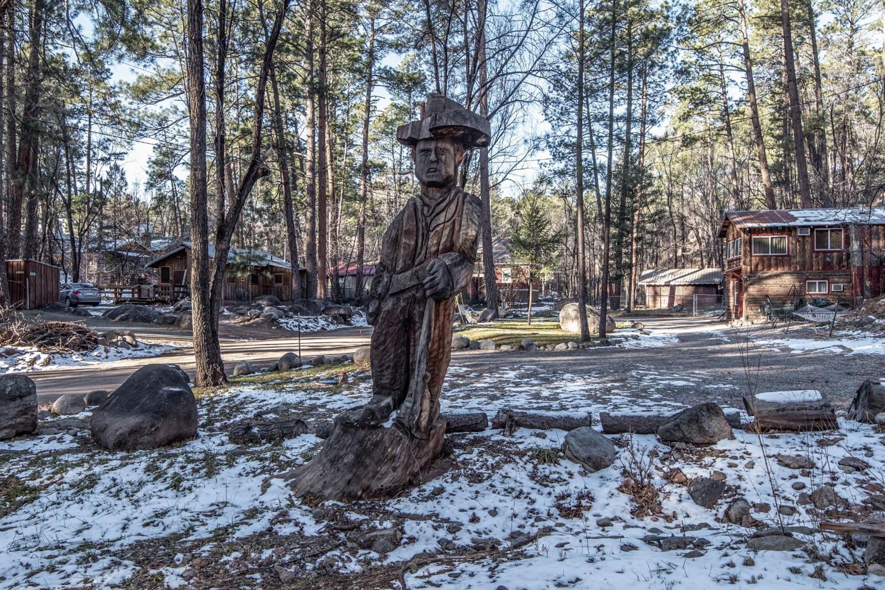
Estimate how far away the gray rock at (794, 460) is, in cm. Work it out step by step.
Edge pixels: (777, 460), (814, 463)
Real size ~ 34.3 cm
Apparent size = sqrt((814 - 777)**2 + (463 - 460)**2) = 37 px
Focal length ~ 500 px
Distance = focal length * real size / apparent size = 500 * 34.3 / 37 = 463.5 cm
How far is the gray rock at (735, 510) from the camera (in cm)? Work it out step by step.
Edge pixels: (737, 498), (737, 524)
Real size ~ 20.9 cm
Apparent size = 524 - 498 = 26 px
Distance = focal length * real size / apparent size = 500 * 20.9 / 26 = 401.9 cm
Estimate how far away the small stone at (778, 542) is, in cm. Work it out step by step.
Edge pixels: (747, 543), (803, 543)
Real size ~ 37.5 cm
Apparent size = 803 - 747 = 56 px
Distance = focal length * real size / apparent size = 500 * 37.5 / 56 = 334.8 cm
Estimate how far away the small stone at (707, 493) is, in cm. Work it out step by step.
Edge pixels: (688, 492), (723, 491)
Real size ~ 29.6 cm
Apparent size = sqrt((723 - 688)**2 + (492 - 491)**2) = 35 px
Distance = focal length * real size / apparent size = 500 * 29.6 / 35 = 422.9 cm
